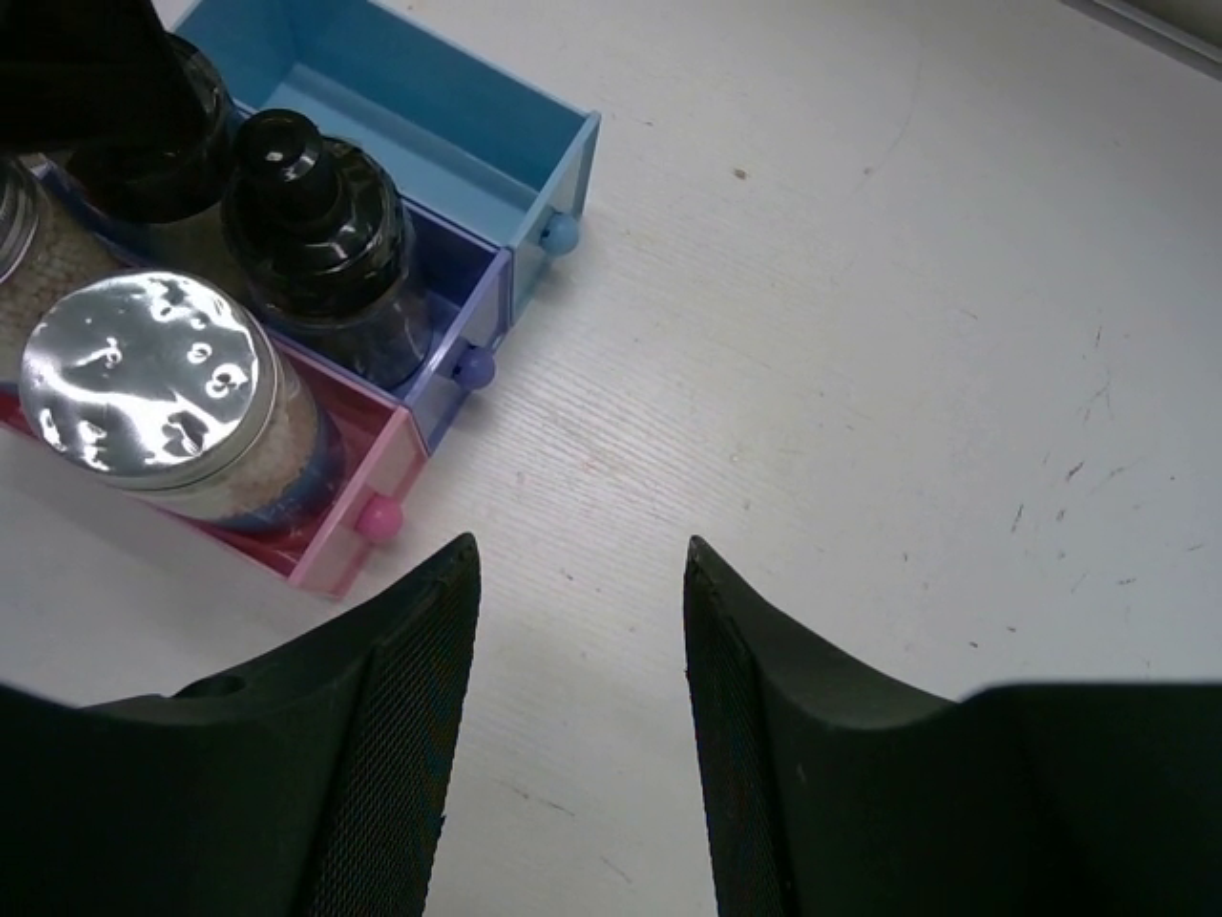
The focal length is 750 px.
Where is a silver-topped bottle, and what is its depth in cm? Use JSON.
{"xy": [155, 383], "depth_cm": 18.6}
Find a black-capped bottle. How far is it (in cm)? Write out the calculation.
Pixel: (319, 234)
Endpoints: (247, 278), (409, 220)
Apparent size = √((409 − 247)² + (278 − 220)²) = 172 px
Actual size ≈ 5.7 cm
Distance from the camera = focal length × actual size ÷ apparent size = 750 × 5.7 ÷ 172 = 24.9 cm
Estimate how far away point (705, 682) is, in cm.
11.2
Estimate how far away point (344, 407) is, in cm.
29.2
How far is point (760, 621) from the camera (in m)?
0.10
